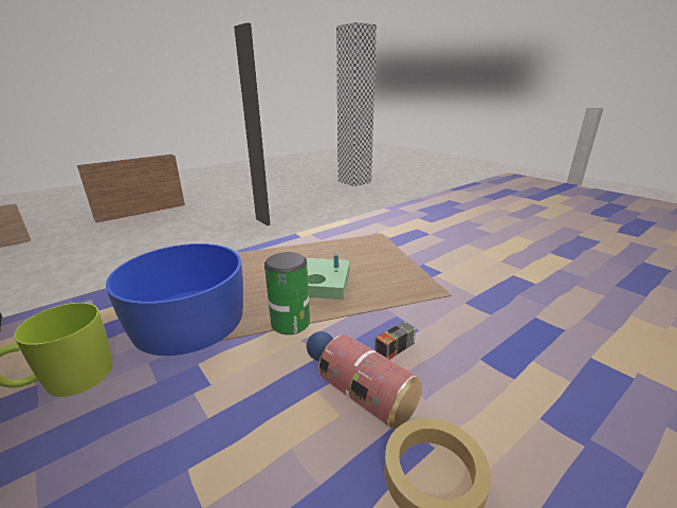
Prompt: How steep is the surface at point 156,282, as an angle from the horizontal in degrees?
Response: ~84°

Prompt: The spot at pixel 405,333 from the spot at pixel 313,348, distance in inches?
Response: ~5 inches

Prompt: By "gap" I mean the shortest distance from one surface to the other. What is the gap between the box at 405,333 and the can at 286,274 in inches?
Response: ~5 inches

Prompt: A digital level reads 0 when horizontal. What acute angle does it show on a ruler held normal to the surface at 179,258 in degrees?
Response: ~3°

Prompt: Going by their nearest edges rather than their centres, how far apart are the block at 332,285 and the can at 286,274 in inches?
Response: ~2 inches

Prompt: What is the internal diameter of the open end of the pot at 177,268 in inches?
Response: ~8 inches

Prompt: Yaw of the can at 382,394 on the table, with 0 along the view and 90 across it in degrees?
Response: ~46°

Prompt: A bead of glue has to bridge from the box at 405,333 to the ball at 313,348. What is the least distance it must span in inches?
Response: ~2 inches

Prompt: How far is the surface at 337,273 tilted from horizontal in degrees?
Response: ~0°

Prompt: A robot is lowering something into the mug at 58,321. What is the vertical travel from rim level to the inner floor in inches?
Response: ~3 inches

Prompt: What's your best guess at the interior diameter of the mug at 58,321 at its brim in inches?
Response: ~3 inches

